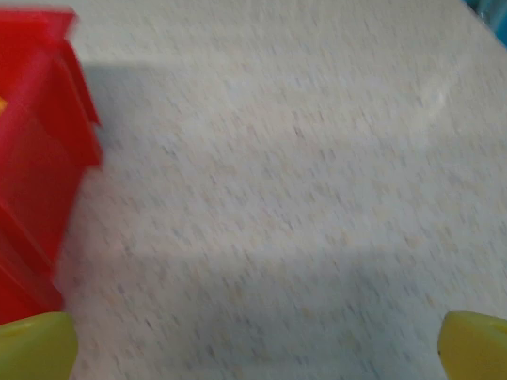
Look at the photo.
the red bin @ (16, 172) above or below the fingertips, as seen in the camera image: Above.
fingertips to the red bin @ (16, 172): 4.3 in.
